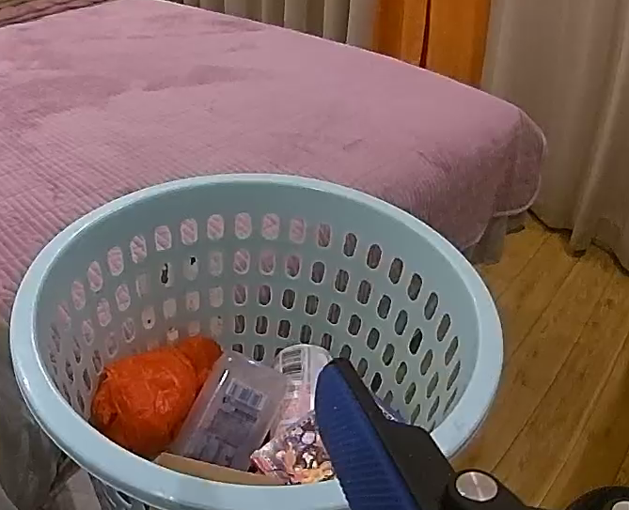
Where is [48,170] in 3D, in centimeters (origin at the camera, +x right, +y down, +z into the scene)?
(-36.9, -11.9, 74.4)

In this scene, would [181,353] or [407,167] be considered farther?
[407,167]

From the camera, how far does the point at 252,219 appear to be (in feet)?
1.375

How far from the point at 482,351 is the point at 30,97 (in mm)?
983

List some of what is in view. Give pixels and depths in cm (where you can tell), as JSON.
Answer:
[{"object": "colourful snack packet", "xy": [295, 453], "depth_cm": 34.9}, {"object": "light blue perforated basket", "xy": [253, 199], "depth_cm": 41.2}, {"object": "orange crumpled bag", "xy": [154, 392], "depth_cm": 36.6}, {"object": "purple cover", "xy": [55, 105], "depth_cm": 93.9}, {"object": "wooden floor", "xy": [573, 368], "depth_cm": 128.3}, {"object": "clear plastic container", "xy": [234, 410]}]

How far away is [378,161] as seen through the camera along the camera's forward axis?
33.75 inches

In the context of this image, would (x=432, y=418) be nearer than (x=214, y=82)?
Yes

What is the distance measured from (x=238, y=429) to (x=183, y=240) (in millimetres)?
140

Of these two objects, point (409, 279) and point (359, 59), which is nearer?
point (409, 279)

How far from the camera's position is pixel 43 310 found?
0.966 feet

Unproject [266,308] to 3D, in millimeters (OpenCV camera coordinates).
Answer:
(-37, 42, 457)

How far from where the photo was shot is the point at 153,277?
0.406 metres

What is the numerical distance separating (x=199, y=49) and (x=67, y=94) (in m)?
0.383

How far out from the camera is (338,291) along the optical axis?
43.2cm

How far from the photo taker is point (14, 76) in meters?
1.063

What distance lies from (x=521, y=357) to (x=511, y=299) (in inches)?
8.23

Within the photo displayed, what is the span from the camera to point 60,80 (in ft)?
3.457

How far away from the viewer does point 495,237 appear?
1270mm
